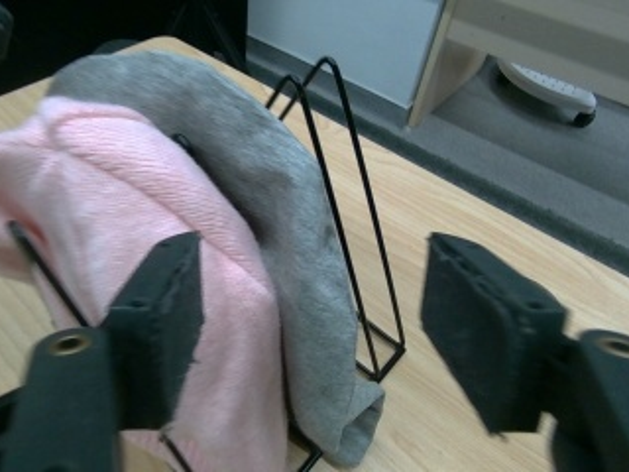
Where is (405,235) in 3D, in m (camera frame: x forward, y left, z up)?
(0.380, -0.078, 0.001)

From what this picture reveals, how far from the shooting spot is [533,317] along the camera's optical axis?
7.0 cm

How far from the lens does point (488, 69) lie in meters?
1.843

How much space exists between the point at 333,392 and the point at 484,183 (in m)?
1.316

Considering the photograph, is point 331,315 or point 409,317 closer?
point 331,315

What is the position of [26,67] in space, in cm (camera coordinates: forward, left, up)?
(127.4, 91.7, 53.6)

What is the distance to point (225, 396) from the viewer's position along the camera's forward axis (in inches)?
5.87

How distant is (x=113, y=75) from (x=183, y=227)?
51 millimetres

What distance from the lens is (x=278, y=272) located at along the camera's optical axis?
15.2 centimetres

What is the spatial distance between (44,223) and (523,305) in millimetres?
140

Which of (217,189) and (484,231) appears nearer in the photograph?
(217,189)

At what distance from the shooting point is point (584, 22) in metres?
1.086

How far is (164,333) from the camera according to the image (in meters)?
0.067

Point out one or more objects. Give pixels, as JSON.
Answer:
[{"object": "grey hat", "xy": [274, 187]}]

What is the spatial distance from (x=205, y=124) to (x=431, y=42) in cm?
136.5

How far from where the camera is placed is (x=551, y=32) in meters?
1.135

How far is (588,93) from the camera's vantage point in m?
1.565
